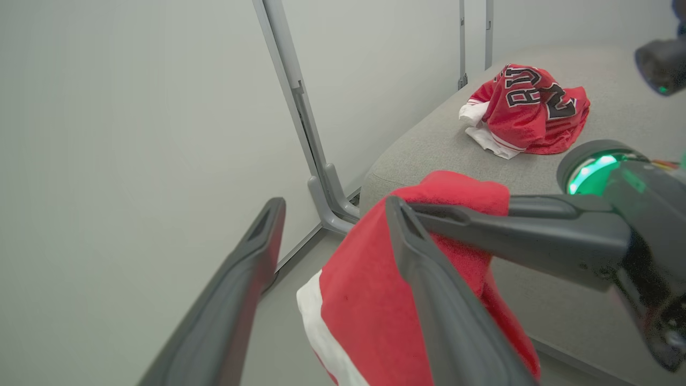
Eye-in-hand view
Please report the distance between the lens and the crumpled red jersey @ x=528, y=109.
Maybe 37.0 cm.
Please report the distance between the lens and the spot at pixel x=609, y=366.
Maybe 32.1 cm.
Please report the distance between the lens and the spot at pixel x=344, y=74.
Maybe 79.7 cm.
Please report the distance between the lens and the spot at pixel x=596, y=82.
Maybe 54.0 cm.
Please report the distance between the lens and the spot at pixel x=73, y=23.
Maybe 35.4 cm.
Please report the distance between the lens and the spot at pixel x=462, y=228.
Maybe 10.1 cm.
